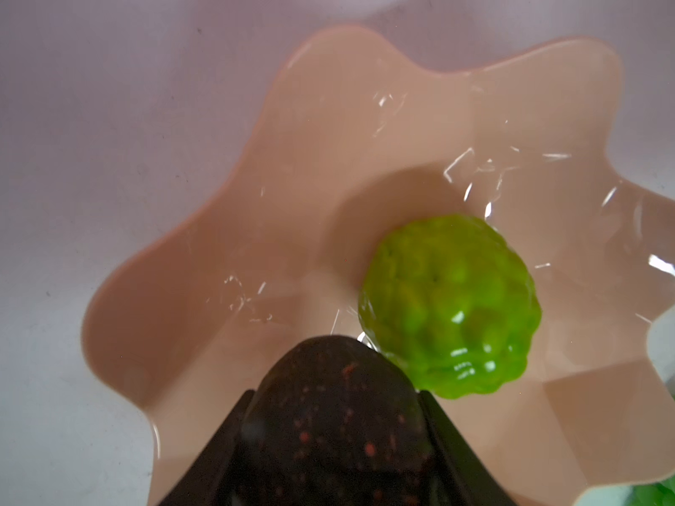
Determine whether the point at column 122, row 68 is located at a distance greater than 4 inches from the camera.
=> Yes
Pick the farther one: the point at column 276, row 374 or the point at column 60, row 65.
=> The point at column 60, row 65
What's the depth to the point at column 604, row 363?
=> 6.1 inches
Where along the depth axis is the point at column 58, row 186, counting from the camera?
=> 5.0 inches
